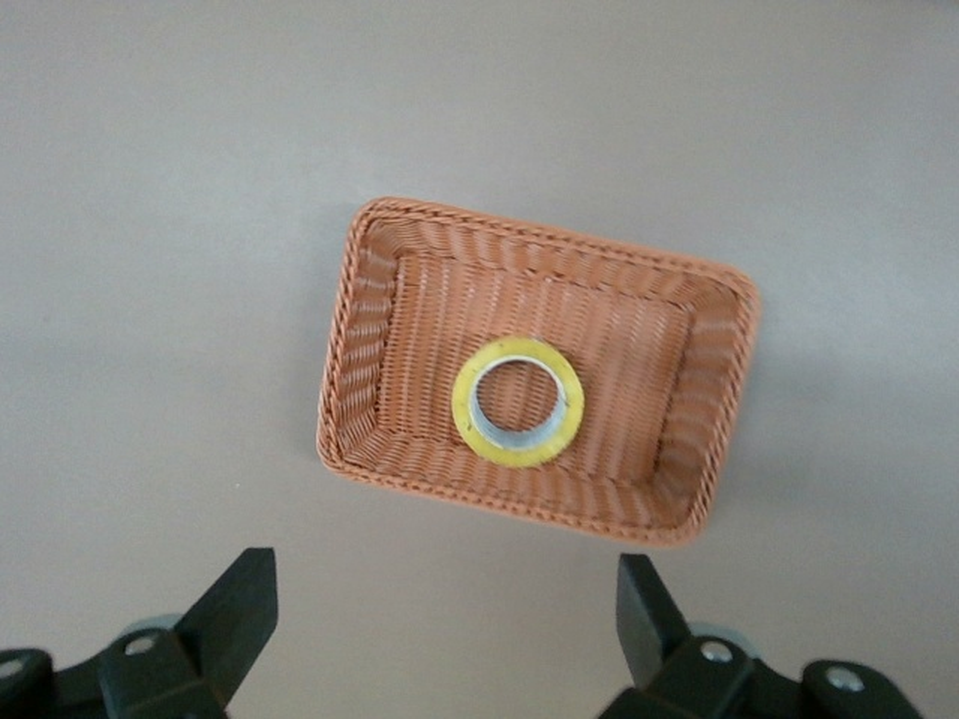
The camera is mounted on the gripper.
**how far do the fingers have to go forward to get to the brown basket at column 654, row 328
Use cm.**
Close to 37.5 cm.

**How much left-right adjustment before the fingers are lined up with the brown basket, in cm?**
Probably 16.5 cm to the right.

